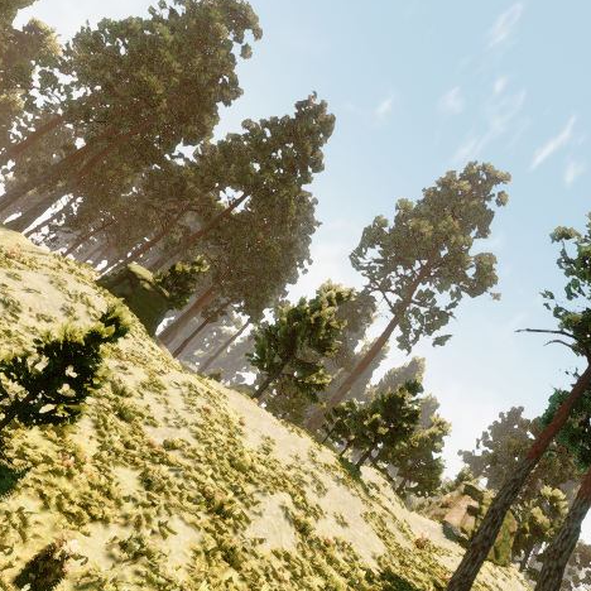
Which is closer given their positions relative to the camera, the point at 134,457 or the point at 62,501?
the point at 62,501

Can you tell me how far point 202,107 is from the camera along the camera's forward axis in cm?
4843

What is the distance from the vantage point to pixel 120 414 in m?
12.6

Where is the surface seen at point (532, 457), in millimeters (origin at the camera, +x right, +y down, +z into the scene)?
(9116, 6243, 14423)

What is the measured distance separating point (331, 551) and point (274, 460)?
454 centimetres

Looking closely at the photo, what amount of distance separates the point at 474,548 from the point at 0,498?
13788mm

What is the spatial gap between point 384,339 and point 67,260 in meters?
42.2

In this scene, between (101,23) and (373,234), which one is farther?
(373,234)

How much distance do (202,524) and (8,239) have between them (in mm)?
33725

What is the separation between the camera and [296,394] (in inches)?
1839

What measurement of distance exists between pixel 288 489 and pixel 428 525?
14491 millimetres

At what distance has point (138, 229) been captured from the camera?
61.8m

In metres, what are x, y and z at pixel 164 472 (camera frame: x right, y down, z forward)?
(-3.22, 4.47, 10.22)

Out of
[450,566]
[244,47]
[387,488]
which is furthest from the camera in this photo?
[244,47]

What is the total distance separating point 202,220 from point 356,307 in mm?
31042

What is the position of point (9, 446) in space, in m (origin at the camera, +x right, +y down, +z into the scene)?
(-5.64, 3.04, 8.44)

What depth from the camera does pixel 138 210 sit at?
58.5m

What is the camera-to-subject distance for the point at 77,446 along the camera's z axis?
9.39 m

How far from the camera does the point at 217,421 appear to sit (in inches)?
633

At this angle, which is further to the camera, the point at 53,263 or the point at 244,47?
the point at 244,47

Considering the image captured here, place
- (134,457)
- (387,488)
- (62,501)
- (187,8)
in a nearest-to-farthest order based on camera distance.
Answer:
(62,501)
(134,457)
(387,488)
(187,8)

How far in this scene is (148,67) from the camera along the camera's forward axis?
4611cm

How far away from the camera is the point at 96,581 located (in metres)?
6.86
